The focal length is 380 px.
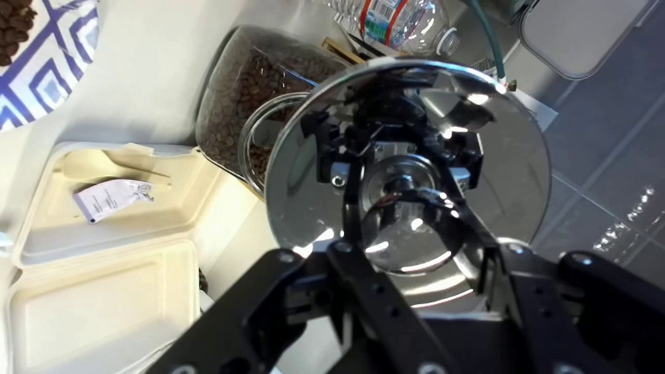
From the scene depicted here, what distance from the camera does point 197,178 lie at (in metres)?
0.518

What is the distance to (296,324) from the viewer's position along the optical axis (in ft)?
0.391

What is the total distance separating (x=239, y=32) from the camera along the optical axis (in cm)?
38.3

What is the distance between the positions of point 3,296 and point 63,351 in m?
0.121

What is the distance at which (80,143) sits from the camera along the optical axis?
0.337 metres

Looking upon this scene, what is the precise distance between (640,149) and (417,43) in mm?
942

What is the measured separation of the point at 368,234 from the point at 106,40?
29.0 centimetres

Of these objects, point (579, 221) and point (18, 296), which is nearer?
point (18, 296)

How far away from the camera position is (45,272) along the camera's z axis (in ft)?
1.281

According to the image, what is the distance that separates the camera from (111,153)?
0.382 m

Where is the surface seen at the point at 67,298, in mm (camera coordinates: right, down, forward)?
(-318, 131, 453)

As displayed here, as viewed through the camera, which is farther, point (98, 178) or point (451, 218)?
point (98, 178)

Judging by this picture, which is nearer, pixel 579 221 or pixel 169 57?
pixel 169 57

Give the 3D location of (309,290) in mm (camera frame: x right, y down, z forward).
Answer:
(-8, 31, 117)

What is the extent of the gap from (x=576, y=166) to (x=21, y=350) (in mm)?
1248

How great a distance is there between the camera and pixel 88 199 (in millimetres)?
393

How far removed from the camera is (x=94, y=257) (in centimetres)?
42.6
